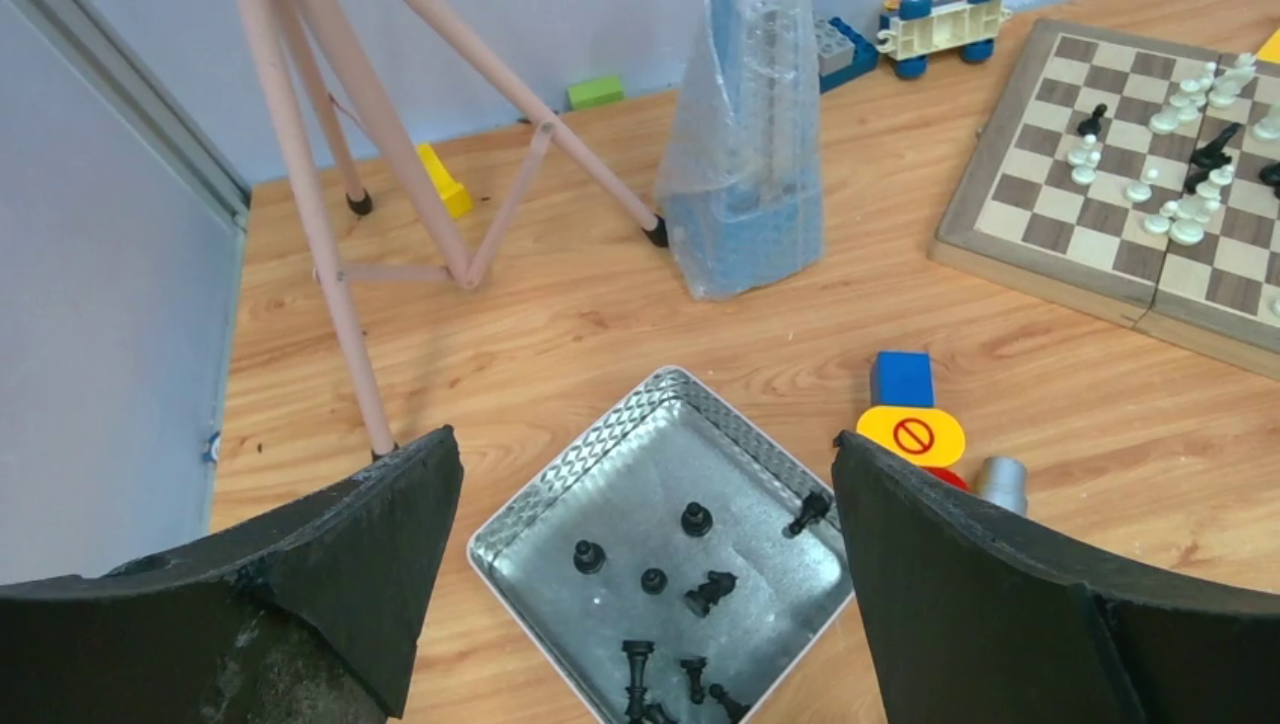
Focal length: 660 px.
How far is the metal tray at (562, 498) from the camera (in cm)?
38.3
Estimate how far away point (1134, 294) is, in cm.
43.2
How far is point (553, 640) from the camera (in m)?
0.38
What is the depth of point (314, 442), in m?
0.47
